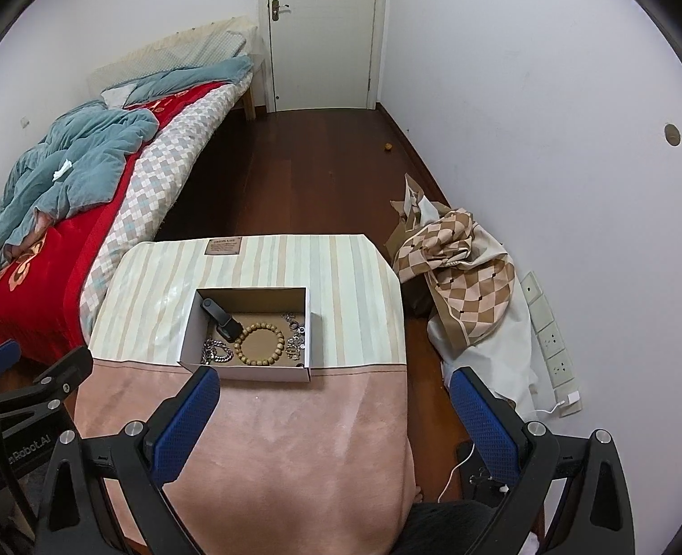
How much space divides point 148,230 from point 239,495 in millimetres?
643

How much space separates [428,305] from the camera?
88.8 centimetres

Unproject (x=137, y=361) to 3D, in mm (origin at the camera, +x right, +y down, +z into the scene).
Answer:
(-351, 142, 368)

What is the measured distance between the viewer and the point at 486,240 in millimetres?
814

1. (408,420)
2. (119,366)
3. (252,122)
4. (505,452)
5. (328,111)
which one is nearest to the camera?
(505,452)

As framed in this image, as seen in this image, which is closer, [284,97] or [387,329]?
[387,329]

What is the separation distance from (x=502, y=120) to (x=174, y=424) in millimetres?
1071

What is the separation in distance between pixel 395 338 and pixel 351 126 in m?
1.902

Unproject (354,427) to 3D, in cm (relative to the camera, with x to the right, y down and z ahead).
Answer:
(2.0, 20.7, 34.7)

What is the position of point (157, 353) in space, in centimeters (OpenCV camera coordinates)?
(-31.2, 12.7, 38.4)

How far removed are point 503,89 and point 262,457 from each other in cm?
116.0

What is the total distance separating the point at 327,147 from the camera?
1.664 metres

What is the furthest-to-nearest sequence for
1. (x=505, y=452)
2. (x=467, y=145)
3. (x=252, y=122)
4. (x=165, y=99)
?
(x=252, y=122) → (x=165, y=99) → (x=467, y=145) → (x=505, y=452)

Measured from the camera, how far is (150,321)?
417 mm

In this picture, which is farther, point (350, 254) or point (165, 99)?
point (165, 99)

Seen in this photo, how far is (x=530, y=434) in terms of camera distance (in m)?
0.061

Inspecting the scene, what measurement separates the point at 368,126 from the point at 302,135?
522mm

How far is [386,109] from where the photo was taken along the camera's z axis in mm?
1946

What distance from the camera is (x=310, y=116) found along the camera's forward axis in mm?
1993

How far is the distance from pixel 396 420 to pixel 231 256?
16.31 inches

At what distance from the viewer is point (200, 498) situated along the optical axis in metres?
0.260

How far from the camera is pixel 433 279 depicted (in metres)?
0.789

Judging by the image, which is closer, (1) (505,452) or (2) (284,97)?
(1) (505,452)
